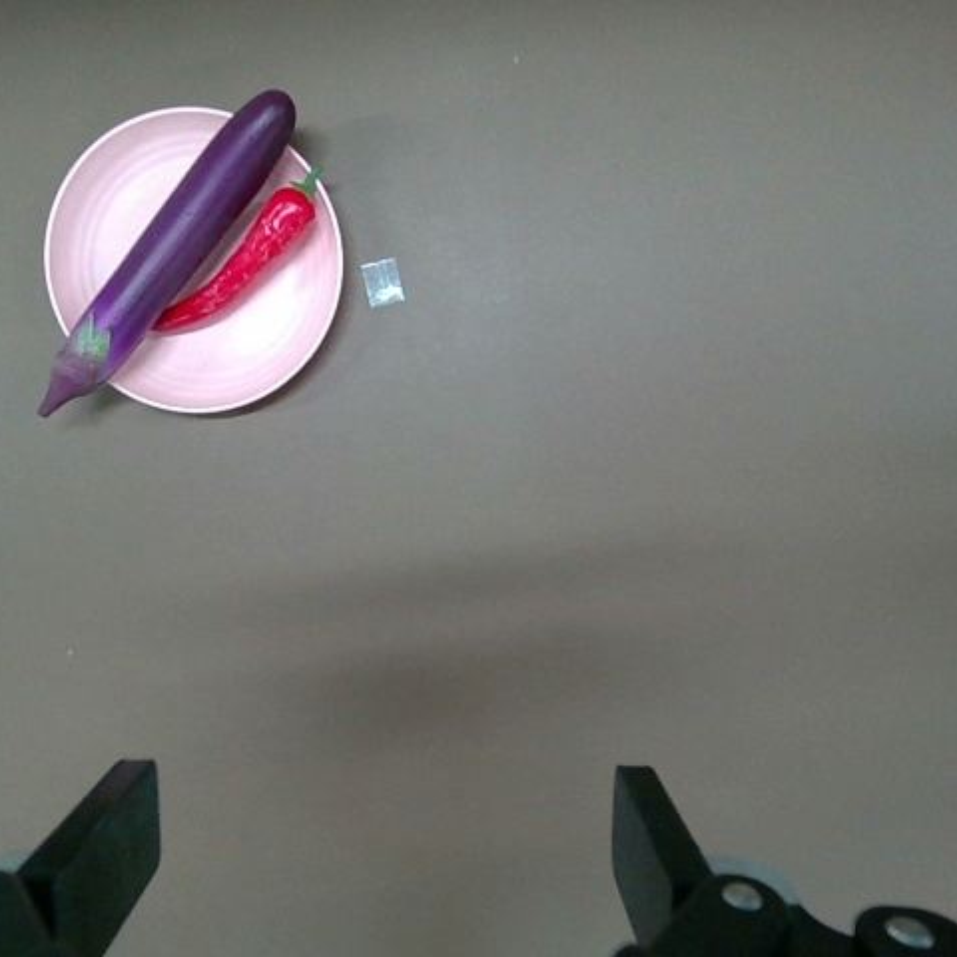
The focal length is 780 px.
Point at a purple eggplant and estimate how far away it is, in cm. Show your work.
Location: (240, 158)
Opposite edges: (47, 415), (286, 96)
Apparent size = √((286 − 47)² + (415 − 96)²) = 399 px
Real size ≈ 25.6 cm
Depth = focal length × real size / apparent size = 780 × 25.6 / 399 = 50.0 cm
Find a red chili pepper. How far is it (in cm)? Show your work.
Location: (284, 220)
Opposite edges: (171, 332), (314, 188)
Apparent size = √((314 − 171)² + (332 − 188)²) = 203 px
Real size ≈ 13.6 cm
Depth = focal length × real size / apparent size = 780 × 13.6 / 203 = 52.3 cm
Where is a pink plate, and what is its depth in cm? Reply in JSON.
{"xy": [222, 367], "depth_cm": 53.0}
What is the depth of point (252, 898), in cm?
58.0
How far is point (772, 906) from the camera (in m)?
0.10
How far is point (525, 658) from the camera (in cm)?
55.8
